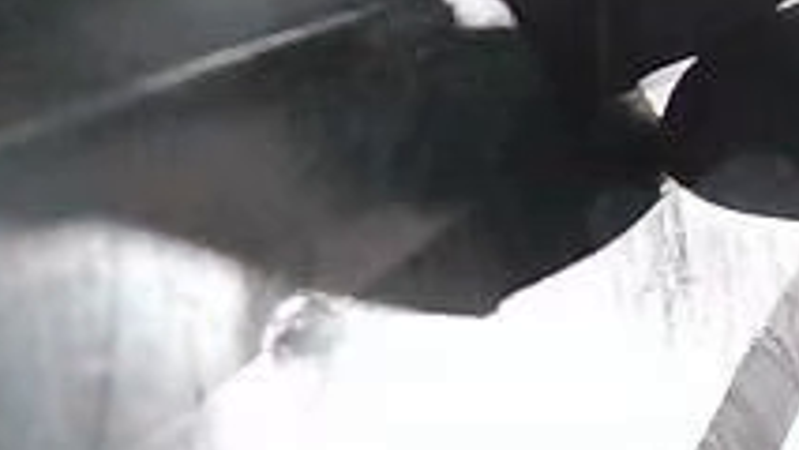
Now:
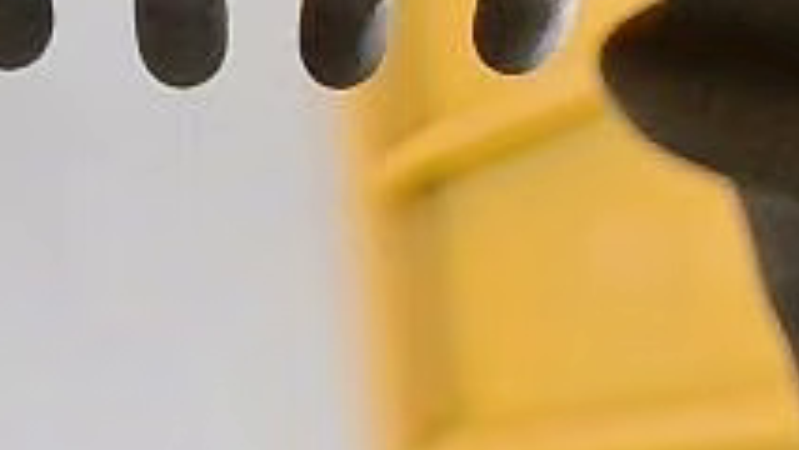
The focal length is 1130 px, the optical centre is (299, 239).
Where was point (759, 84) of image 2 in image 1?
on the gripper
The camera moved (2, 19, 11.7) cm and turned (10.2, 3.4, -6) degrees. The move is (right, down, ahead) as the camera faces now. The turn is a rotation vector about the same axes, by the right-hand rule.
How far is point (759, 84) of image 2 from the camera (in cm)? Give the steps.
Match in image 1: it moves with the camera, so can't triangulate
Estimated depth ≈ 7.0 cm
